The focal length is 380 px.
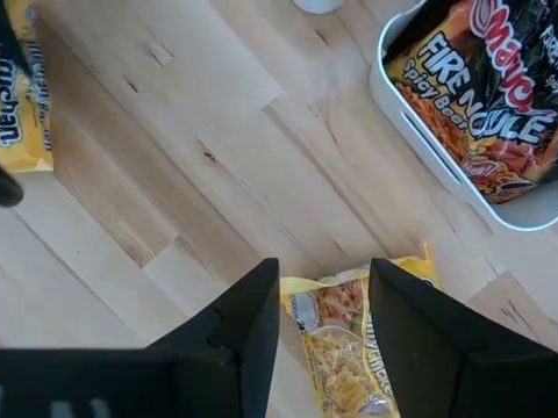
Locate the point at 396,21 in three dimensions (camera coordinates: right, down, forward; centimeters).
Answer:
(6.2, -9.9, 19.5)

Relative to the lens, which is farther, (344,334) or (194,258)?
(194,258)

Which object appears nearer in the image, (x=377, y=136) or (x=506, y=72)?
(x=506, y=72)

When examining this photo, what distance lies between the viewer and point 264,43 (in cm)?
27.0

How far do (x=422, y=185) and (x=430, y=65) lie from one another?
0.096 m

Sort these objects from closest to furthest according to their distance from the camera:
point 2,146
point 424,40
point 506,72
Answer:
point 506,72
point 424,40
point 2,146

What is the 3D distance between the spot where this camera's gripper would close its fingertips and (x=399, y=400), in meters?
0.037

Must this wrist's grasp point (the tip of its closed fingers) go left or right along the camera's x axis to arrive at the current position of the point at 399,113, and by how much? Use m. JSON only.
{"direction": "right", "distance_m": 0.057}

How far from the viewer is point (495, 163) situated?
8.15 inches

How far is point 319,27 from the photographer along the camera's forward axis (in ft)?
0.872

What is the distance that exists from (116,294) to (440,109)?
27.4 cm

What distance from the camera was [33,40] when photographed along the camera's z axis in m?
0.270

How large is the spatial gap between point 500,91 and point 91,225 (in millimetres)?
292

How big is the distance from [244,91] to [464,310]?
0.239 metres

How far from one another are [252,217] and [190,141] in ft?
0.244

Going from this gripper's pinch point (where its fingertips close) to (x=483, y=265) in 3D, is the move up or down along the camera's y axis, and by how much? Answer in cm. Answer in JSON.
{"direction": "down", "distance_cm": 2.4}

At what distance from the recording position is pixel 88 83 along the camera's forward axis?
0.926 feet

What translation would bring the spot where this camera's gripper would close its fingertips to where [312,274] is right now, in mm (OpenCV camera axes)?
(12, 32, 186)

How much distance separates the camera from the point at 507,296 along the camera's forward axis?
0.938 ft

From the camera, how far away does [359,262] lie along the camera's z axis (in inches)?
11.42

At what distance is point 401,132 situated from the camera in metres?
0.265

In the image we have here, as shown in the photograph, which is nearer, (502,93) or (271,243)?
(502,93)

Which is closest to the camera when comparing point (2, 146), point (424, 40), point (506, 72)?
point (506, 72)

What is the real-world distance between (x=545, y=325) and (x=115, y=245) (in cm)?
34.7

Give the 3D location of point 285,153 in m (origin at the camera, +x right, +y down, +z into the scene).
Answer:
(0.005, -0.041, 0.281)

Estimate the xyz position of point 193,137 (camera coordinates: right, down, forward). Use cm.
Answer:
(-6.4, -5.3, 28.4)

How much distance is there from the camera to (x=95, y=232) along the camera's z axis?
0.984ft
